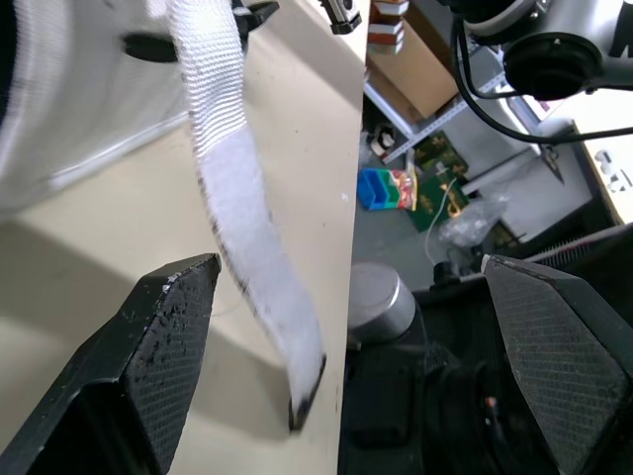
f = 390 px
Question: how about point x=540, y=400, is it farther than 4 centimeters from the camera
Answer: yes

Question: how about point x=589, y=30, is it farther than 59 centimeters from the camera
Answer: no

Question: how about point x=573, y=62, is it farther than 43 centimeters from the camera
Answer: no

